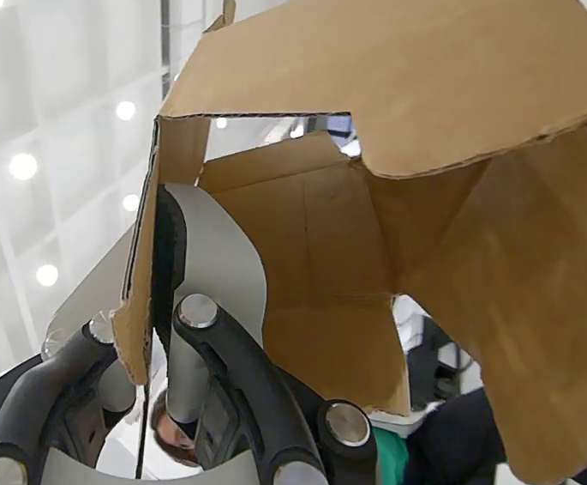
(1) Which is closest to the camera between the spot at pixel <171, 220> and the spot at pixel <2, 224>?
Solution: spot at pixel <171, 220>
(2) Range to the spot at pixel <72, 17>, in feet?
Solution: 10.6
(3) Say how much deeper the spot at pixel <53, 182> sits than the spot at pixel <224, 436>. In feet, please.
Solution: 11.3
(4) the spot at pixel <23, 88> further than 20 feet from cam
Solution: no
